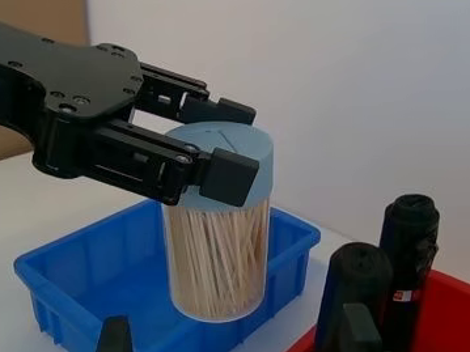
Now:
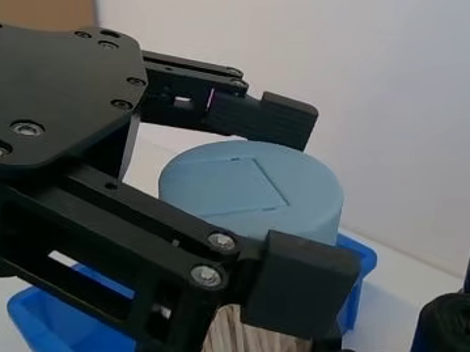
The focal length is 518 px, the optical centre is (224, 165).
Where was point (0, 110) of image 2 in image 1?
[66, 90]
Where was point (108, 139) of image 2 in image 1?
[123, 109]
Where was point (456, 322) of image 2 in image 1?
[354, 259]
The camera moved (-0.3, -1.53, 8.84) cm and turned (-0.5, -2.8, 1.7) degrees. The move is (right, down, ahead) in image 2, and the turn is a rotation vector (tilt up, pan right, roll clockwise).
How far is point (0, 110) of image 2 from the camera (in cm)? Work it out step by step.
Same point in image 1: (66, 90)
Lens distortion: small
With the camera's turn undone = (66, 90) rotated by (0.5, 2.8, -1.7) degrees = (91, 91)
Parallax in x = 91 - 0 = 91 px
Pixels from centre = 91 - 224 = -133 px
Depth = (focal length × move right - pixels from centre × move ahead) / parallax = (518 × (-0.3) - (-133) × 8.84) / 91 = (-155.4 - (-1175.72)) / 91 = 1020.32 / 91 = 11.2 cm
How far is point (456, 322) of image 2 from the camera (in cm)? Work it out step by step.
Same point in image 1: (354, 259)
Lens distortion: small
With the camera's turn undone = (354, 259) rotated by (0.5, 2.8, -1.7) degrees = (384, 251)
Parallax in x = 384 - 456 = -72 px
Pixels from centre = 384 - 224 = 160 px
Depth = (focal length × move right - pixels from centre × move ahead) / parallax = (518 × (-0.3) - 160 × 8.84) / (-72) = (-155.4 - 1414.4) / (-72) = -1569.8 / (-72) = 21.8 cm
